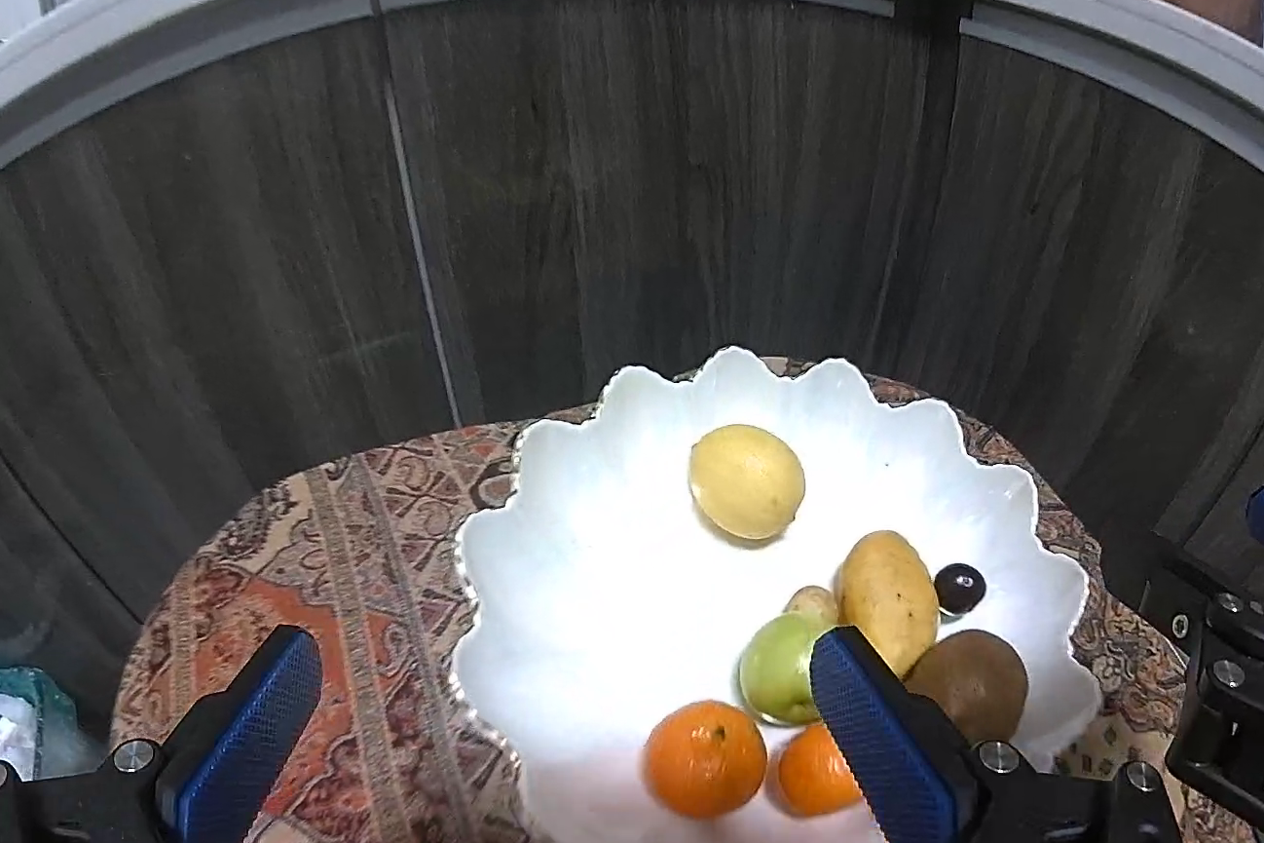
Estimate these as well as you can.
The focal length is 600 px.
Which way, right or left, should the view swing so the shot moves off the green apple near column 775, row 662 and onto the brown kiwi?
right

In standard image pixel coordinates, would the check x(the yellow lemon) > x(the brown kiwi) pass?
no

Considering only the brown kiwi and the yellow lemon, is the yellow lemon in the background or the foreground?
the background

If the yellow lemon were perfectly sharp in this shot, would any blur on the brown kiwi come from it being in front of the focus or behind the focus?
in front of the focus

